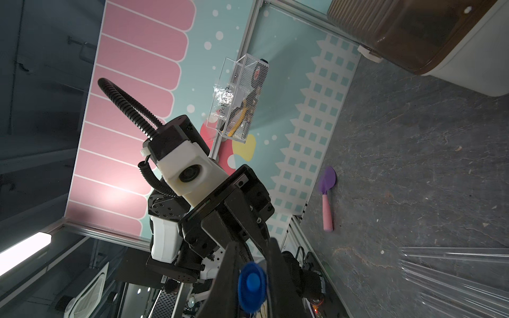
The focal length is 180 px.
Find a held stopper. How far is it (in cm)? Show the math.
Pixel: (251, 286)
Endpoints: (238, 287), (266, 287)
Size in pixels = 266 - 238 = 28 px
Physical size ≈ 1.1 cm
Depth = focal length * physical size / size in pixels = 180 * 1.1 / 28 = 7.1 cm
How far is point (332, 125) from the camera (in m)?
0.75
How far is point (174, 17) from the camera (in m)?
0.64
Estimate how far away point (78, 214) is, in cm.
72.6
